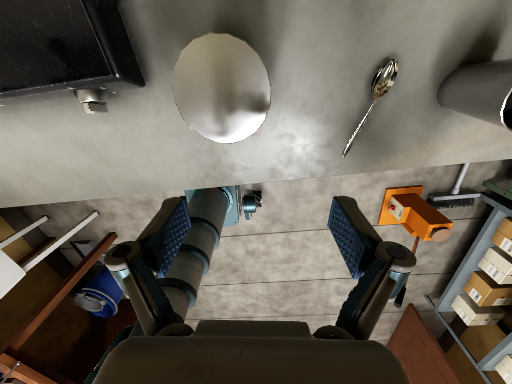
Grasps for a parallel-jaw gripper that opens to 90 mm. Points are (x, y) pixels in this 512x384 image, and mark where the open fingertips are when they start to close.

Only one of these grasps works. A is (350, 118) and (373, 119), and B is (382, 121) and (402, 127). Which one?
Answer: A

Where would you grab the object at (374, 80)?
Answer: [[359, 103], [376, 109]]

